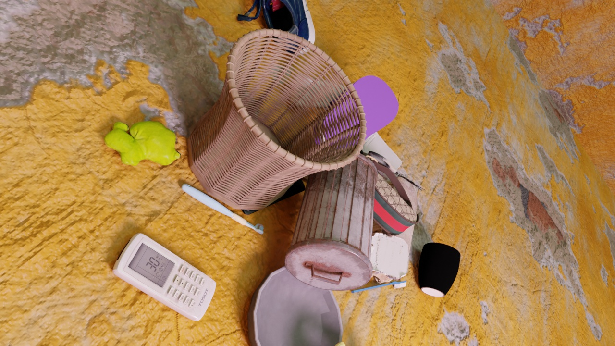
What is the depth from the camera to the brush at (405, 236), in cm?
94.3
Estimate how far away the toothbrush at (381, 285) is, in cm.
87.4
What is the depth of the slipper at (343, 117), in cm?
86.0
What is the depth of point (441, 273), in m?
0.94
